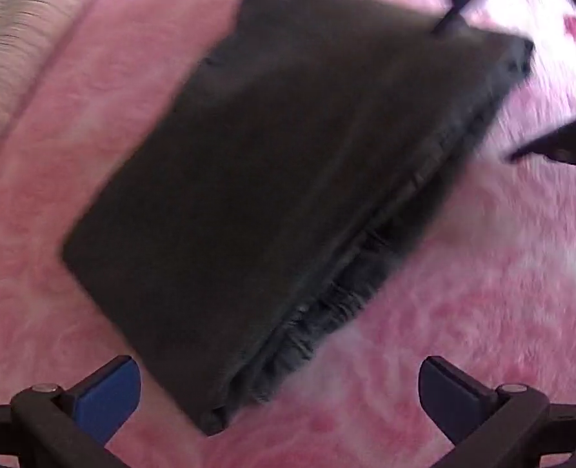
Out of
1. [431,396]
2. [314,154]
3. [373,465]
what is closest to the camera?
[431,396]

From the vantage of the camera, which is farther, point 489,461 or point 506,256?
point 506,256

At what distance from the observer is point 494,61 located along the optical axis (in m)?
0.278

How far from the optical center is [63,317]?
38.8cm

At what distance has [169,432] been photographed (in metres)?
0.290

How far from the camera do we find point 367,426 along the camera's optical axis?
0.239 meters

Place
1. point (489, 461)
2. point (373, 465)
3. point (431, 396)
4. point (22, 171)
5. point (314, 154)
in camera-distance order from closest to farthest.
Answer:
point (489, 461), point (431, 396), point (373, 465), point (314, 154), point (22, 171)

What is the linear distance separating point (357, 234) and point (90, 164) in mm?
331

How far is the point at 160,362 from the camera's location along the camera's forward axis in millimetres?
296

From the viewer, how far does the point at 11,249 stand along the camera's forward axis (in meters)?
0.471

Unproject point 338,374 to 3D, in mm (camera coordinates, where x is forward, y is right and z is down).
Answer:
(261, 29, 78)

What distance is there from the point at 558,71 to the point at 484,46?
0.061 m

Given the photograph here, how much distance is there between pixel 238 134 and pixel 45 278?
23.9 centimetres

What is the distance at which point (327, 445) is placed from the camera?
0.801ft

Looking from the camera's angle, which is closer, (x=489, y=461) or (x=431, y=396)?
(x=489, y=461)

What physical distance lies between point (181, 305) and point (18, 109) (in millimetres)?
538

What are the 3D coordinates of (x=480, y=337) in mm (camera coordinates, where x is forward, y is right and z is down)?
(235, 102, 53)

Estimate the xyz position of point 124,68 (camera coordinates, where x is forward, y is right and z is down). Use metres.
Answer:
(0.553, -0.203, -0.209)

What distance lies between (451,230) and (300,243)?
9.0 cm

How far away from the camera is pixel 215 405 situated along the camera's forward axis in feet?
0.860

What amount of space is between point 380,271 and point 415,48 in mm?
161

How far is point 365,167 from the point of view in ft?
0.943

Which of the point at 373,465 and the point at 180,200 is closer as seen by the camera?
the point at 373,465
